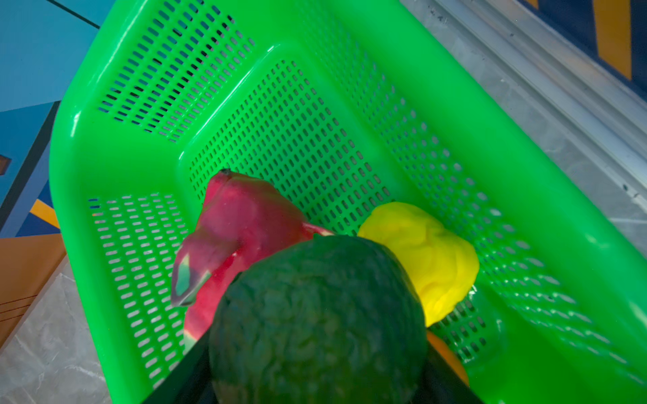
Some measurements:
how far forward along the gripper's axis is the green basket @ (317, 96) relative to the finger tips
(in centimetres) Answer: 15.7 cm forward.
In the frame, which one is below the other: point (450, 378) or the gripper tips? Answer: Point (450, 378) appears below the gripper tips in the frame.
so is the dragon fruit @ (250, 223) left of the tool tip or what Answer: yes
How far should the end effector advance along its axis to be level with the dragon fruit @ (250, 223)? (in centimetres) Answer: Estimated 4.4 cm.
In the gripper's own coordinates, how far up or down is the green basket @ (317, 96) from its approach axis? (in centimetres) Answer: It's 7.1 cm up in the gripper's frame.
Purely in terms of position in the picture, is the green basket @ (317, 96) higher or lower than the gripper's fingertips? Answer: The green basket @ (317, 96) is higher in the picture.
